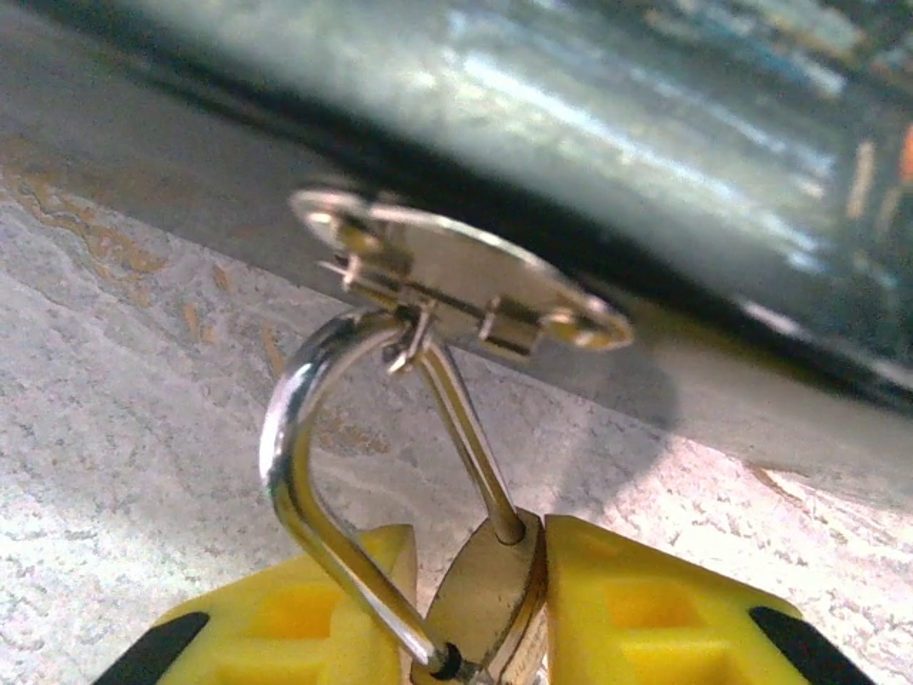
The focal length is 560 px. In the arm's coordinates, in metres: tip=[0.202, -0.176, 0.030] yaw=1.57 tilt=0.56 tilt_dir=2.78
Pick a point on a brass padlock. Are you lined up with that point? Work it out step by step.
Brass padlock: pixel (480, 634)
Where the gripper would land: (471, 554)
Offset right in the image ≈ -0.002 m
Offset up in the image ≈ -0.007 m
Image right, in the arm's axes = (cos(yaw), sin(yaw)) = (cos(1.57), sin(1.57)) = (0.001, 1.000)
Image up, in the arm's axes = (-sin(yaw), cos(yaw)) = (-1.000, 0.001)
Move = offset right · image right + offset up · image up = -0.002 · (0.001, 1.000) + (-0.007) · (-1.000, 0.001) = (0.007, -0.002) m
Goal = tip + move = (0.202, -0.176) + (0.007, -0.002) = (0.209, -0.178) m
Distance to move = √(0.007² + (-0.002)²) = 0.007 m
Lined up (within 0.02 m)? 0.007 < 0.02, so yes
